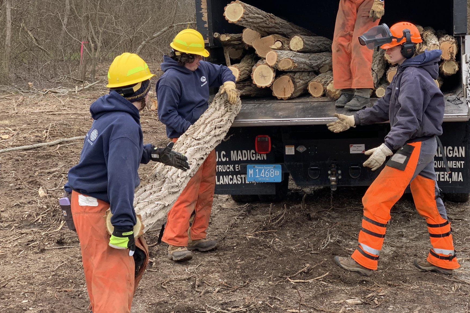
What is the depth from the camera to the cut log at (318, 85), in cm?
536.3
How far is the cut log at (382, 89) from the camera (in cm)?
507.8
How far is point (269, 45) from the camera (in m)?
5.426
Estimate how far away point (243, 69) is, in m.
5.426
